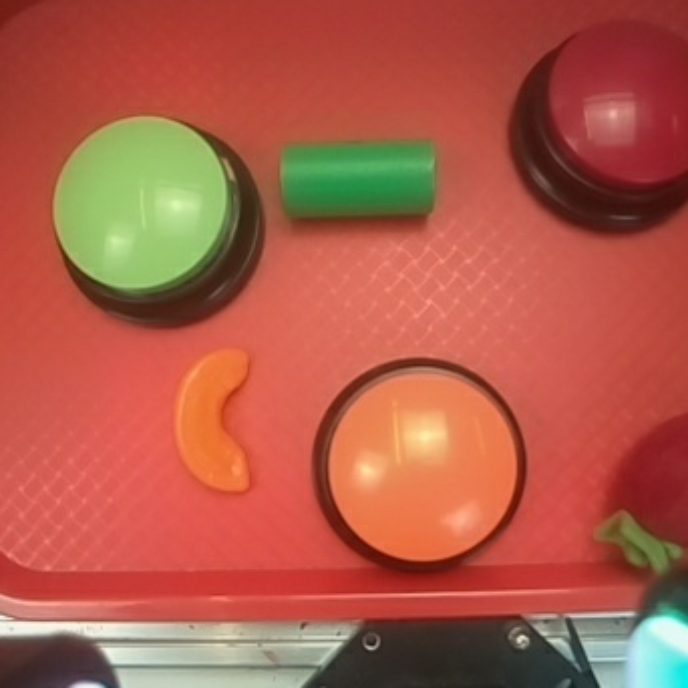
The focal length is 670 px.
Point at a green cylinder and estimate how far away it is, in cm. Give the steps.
Location: (369, 178)
Opposite edges: (280, 179), (435, 179)
Apparent size = 435 - 280 = 155 px
True size: about 6.4 cm
Distance = focal length * true size / apparent size = 670 * 6.4 / 155 = 27.7 cm
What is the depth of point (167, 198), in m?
0.256
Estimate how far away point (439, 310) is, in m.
0.291
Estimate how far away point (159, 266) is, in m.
0.256
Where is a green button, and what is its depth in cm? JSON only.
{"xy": [145, 188], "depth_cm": 25.6}
